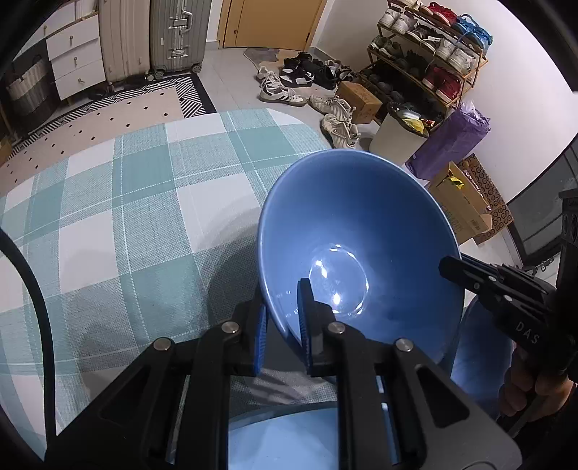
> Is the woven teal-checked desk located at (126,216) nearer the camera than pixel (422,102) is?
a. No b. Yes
b.
